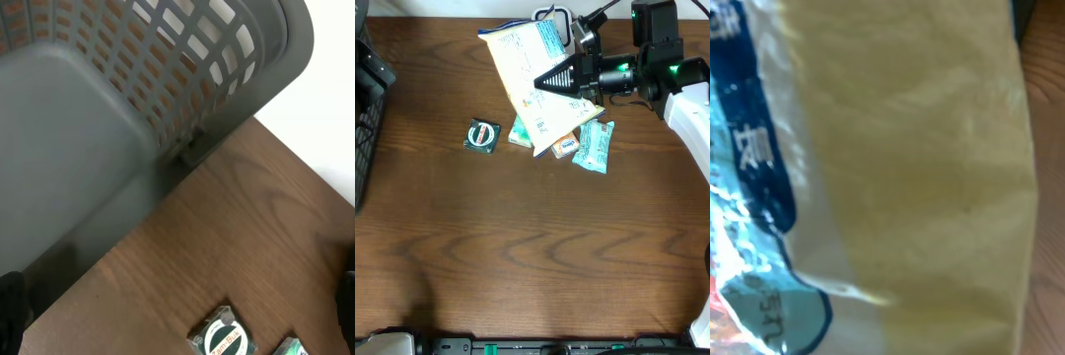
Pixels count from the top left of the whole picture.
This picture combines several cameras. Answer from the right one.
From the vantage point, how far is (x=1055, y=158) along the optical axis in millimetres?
380

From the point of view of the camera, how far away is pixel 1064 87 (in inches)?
14.42

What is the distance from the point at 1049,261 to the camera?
389mm

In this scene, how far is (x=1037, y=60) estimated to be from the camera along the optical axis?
0.41 metres

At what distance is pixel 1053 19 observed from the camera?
37.9 cm

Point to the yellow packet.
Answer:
(900, 169)

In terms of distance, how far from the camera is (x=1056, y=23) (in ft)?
1.23
